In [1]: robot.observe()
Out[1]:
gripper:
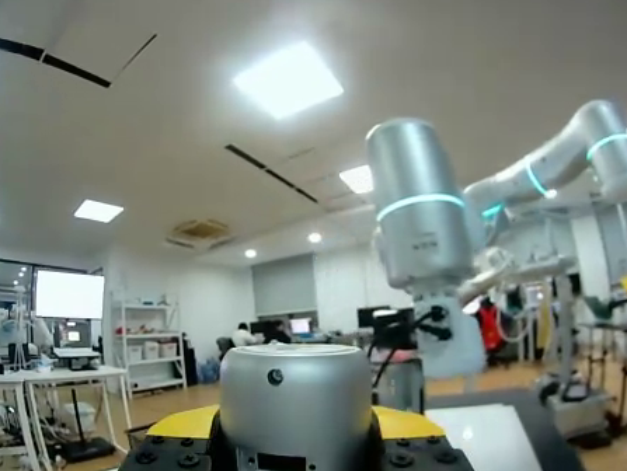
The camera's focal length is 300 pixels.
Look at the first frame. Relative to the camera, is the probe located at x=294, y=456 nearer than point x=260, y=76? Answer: yep
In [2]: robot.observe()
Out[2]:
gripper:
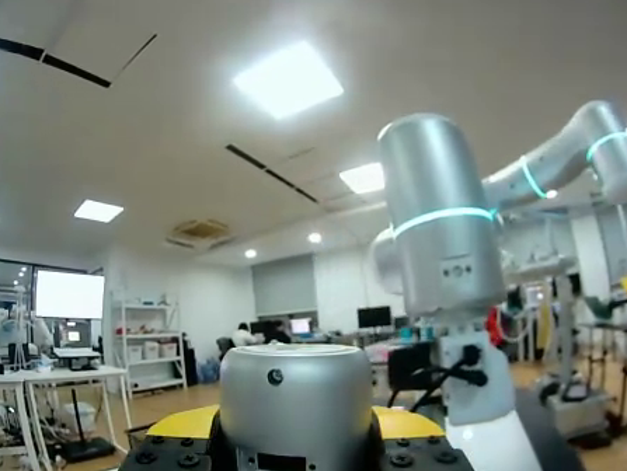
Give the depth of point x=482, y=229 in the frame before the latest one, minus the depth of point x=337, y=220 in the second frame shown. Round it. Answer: -4.2 m
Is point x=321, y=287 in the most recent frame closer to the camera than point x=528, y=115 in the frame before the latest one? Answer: nope
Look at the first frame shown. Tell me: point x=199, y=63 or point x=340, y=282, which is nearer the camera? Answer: point x=199, y=63
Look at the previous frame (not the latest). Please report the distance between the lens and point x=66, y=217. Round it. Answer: around 3.1 m
